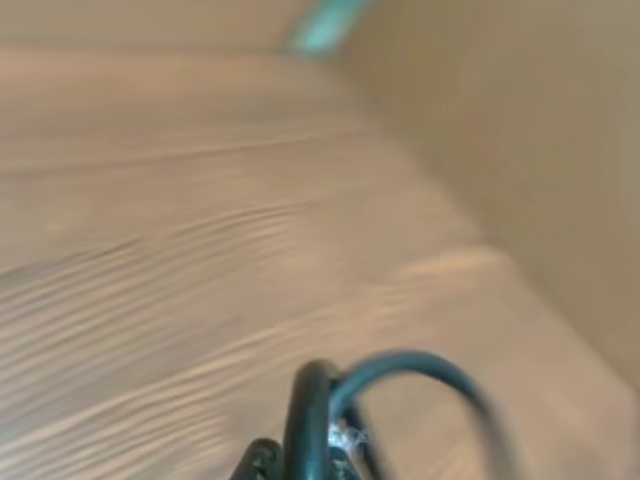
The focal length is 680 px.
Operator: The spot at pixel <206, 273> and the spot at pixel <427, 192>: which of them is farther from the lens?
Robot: The spot at pixel <427, 192> is deeper.
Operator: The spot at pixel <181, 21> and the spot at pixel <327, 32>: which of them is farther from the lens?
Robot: The spot at pixel <327, 32> is deeper.
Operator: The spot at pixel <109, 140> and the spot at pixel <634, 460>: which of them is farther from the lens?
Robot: The spot at pixel <634, 460> is deeper.
